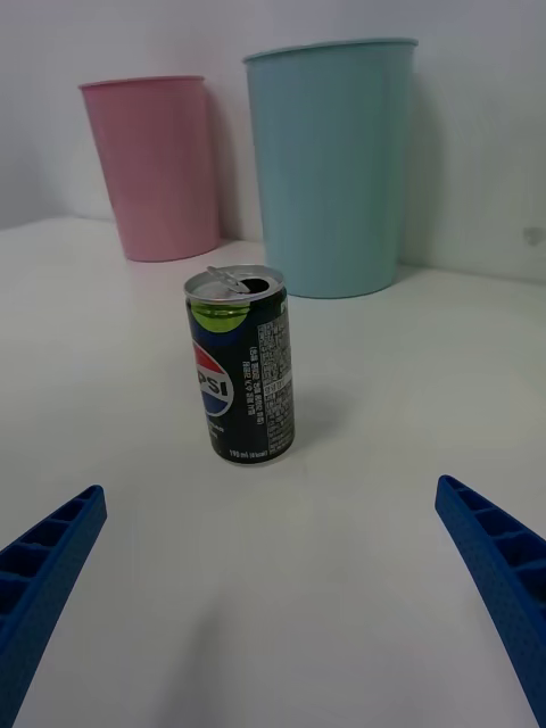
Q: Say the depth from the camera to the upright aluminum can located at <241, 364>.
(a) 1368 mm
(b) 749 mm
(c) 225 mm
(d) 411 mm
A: (c) 225 mm
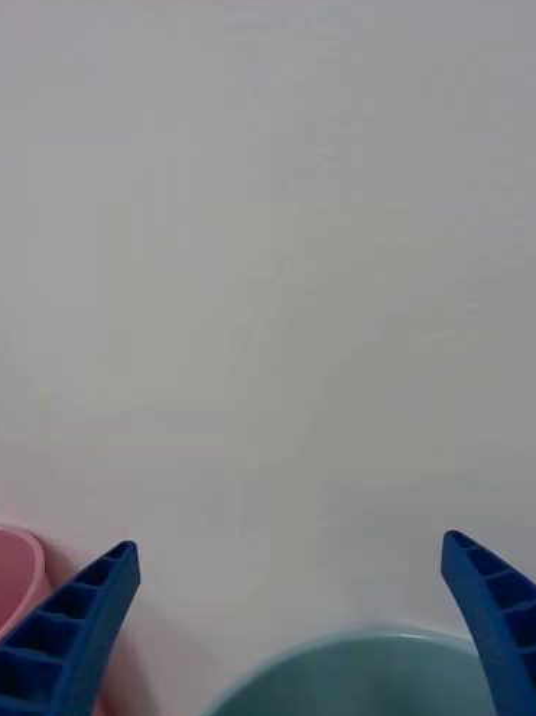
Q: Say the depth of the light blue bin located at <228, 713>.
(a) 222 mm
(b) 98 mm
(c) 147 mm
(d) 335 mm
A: (a) 222 mm
